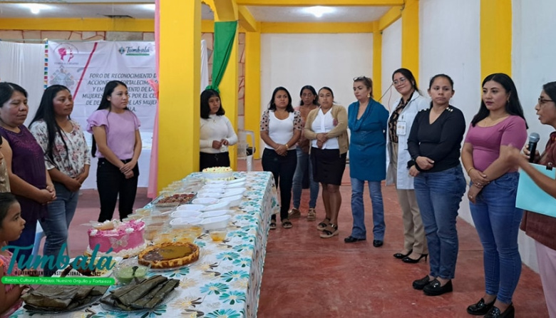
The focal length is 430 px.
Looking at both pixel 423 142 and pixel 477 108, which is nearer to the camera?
pixel 423 142

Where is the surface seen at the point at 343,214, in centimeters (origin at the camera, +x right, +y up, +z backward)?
(72, -61, -480)

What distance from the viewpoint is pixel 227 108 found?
6.03m

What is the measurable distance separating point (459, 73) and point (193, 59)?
2825 millimetres

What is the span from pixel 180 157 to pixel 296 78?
6.24 meters

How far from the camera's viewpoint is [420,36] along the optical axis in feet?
20.6

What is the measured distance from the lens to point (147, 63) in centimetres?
525

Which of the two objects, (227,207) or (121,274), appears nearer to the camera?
(121,274)

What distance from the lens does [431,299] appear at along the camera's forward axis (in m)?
2.58

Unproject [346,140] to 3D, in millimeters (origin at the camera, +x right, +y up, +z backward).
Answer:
(604, 159, -3814)

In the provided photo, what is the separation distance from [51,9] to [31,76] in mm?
3453

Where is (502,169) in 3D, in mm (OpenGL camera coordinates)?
(1093, -50, -2119)

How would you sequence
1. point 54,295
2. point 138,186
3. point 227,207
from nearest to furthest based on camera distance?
point 54,295, point 227,207, point 138,186

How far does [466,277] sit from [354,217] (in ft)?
3.43

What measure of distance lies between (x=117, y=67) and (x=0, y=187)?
12.6 ft

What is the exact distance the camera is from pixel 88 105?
209 inches

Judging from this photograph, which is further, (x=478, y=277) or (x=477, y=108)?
(x=477, y=108)

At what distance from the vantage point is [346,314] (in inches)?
95.9

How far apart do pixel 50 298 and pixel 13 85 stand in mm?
1410

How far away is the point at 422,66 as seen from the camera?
20.0ft

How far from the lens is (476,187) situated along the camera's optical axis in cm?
223

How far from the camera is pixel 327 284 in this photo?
2854 mm

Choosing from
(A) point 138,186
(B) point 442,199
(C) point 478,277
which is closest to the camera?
(B) point 442,199
